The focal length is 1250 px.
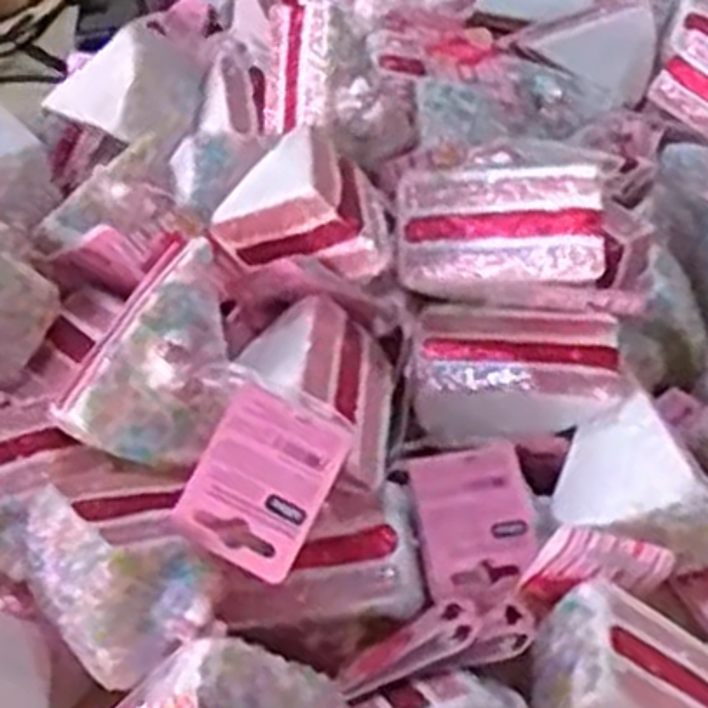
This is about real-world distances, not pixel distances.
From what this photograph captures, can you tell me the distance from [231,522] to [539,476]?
0.480 ft

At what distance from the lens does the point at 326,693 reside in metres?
0.421

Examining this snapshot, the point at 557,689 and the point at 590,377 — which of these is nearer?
the point at 557,689

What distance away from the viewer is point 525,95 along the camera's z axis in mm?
686

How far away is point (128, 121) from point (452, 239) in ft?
0.736

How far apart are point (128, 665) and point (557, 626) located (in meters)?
0.153

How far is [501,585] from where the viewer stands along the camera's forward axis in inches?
19.38

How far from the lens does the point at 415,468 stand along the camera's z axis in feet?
1.625

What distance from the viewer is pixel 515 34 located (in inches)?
28.64

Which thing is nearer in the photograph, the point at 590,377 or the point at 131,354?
the point at 131,354

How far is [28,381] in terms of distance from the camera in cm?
52.0

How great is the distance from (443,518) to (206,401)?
0.107 m

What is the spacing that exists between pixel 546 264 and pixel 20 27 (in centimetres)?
57.4

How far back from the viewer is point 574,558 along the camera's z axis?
0.466 meters

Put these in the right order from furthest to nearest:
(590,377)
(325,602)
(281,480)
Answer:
(590,377), (325,602), (281,480)

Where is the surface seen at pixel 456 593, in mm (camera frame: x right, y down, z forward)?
(39, 91, 483)

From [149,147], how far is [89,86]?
6.8cm

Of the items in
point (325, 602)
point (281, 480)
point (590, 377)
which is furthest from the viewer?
point (590, 377)

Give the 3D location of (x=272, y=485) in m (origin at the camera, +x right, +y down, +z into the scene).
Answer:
(-0.028, 0.045, 0.430)

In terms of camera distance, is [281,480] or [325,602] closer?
[281,480]

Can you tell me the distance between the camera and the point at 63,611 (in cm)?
41.8

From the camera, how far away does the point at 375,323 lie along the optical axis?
519 millimetres

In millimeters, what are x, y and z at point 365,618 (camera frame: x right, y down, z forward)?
(4, 99, 478)
